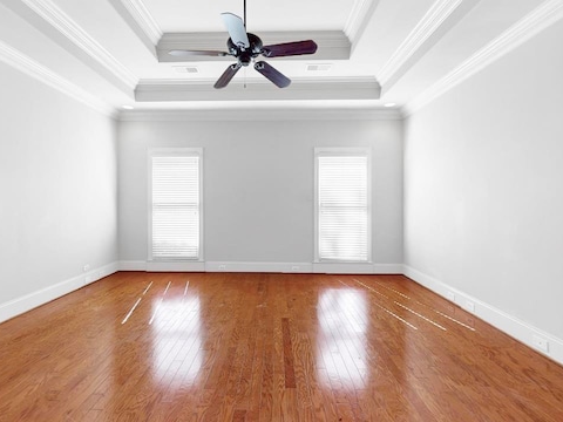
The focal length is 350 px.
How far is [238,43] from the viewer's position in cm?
317

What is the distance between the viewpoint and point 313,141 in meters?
6.65

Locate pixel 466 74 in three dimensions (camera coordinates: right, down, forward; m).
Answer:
(2.27, -1.69, 4.50)

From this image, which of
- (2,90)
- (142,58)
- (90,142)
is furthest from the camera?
(90,142)

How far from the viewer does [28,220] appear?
13.8 feet

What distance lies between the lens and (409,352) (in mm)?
3177

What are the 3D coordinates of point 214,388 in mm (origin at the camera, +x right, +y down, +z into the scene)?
(-475, 1241, 2461)

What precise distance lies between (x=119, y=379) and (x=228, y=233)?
4167mm

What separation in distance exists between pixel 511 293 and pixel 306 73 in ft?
12.9

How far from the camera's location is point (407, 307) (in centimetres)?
455

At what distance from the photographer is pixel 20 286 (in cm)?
406

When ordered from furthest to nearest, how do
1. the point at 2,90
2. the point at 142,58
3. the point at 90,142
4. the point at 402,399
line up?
the point at 90,142, the point at 142,58, the point at 2,90, the point at 402,399

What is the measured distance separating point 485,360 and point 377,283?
2.87 metres

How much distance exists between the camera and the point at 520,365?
297cm

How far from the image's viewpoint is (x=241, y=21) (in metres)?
2.87

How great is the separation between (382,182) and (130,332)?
4.94 m

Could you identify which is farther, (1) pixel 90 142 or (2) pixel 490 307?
(1) pixel 90 142

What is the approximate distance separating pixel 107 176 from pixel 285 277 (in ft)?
12.0

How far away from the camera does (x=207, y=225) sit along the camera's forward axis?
262 inches

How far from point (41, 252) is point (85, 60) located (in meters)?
2.50

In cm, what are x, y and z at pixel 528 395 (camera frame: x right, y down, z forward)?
(167, 126, 250)

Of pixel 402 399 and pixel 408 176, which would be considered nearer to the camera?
pixel 402 399

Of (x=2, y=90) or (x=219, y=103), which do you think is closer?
(x=2, y=90)
